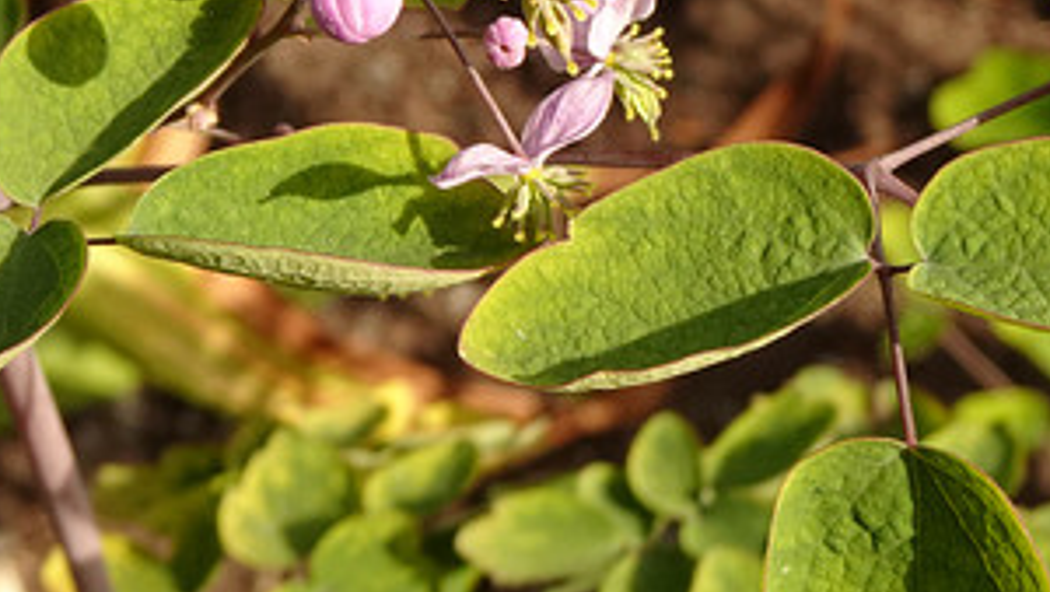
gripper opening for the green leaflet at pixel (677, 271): 0.5 in
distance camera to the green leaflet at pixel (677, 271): 7.3 in
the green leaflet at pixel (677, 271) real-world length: 1.1 in
